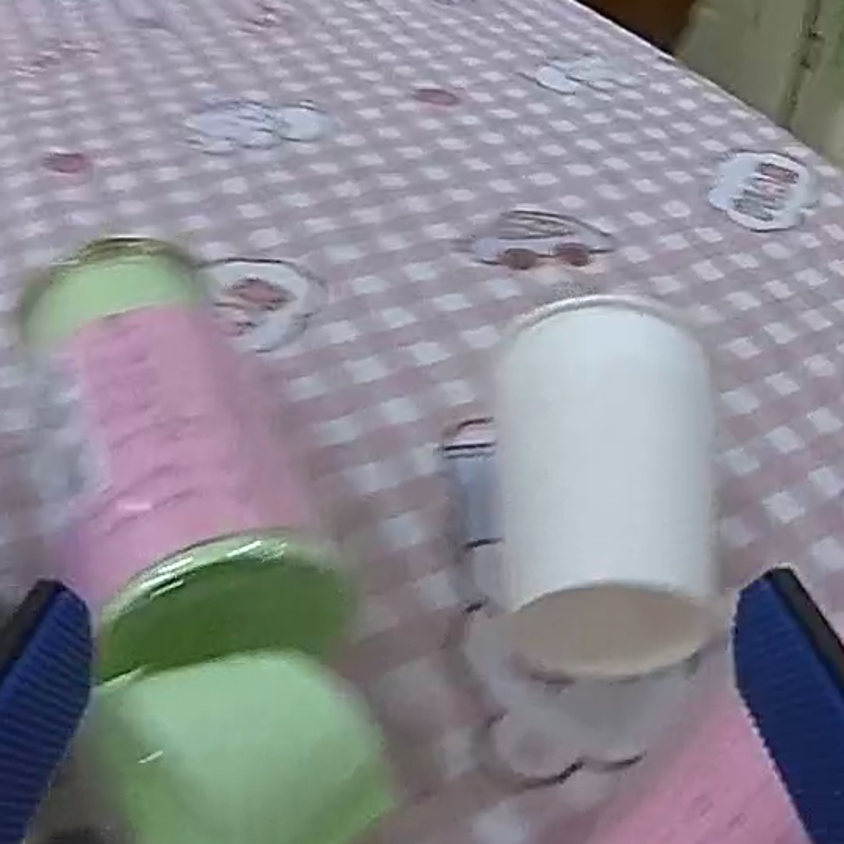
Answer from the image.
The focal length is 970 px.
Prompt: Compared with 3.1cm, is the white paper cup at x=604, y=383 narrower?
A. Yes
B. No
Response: B

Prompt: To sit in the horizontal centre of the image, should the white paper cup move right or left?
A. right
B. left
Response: B

